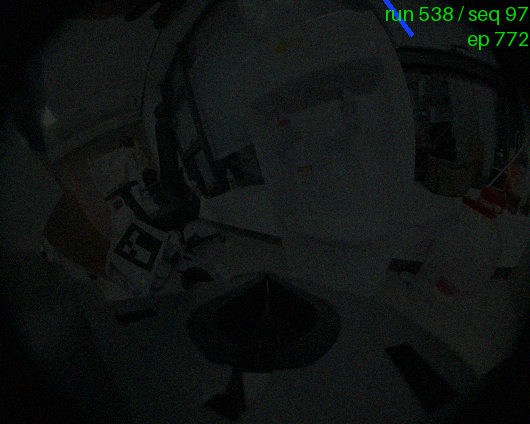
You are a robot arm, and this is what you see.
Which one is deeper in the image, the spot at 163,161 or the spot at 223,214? spot at 223,214
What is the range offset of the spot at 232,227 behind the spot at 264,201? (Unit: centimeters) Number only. 42.7
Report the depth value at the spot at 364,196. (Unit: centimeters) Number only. 20.4
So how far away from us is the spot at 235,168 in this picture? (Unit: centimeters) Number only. 138.3
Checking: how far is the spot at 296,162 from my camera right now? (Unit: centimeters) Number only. 26.1
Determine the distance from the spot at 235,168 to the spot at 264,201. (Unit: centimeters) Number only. 79.3
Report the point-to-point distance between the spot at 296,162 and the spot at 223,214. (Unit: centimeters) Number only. 110.3
